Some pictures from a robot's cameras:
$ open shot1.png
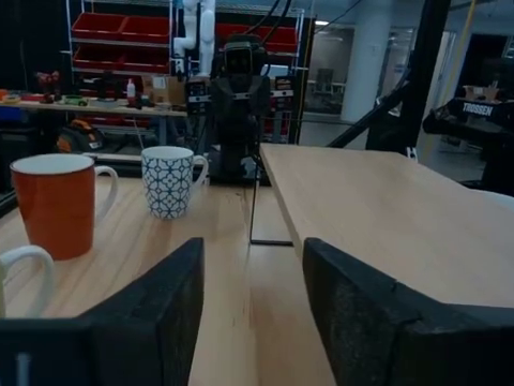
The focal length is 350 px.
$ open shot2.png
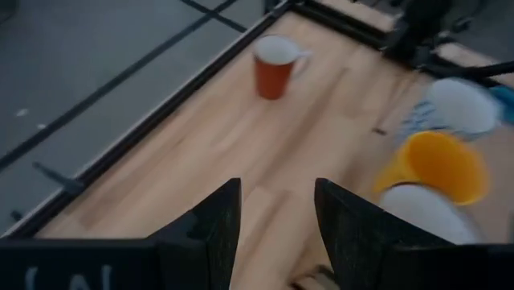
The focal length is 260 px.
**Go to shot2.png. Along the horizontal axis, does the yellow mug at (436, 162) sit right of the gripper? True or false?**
True.

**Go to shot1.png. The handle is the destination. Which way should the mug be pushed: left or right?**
Left.

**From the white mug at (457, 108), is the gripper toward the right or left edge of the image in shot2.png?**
Left.

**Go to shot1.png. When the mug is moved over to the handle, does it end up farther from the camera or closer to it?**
Closer.

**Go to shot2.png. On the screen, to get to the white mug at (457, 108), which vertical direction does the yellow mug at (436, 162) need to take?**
Up.

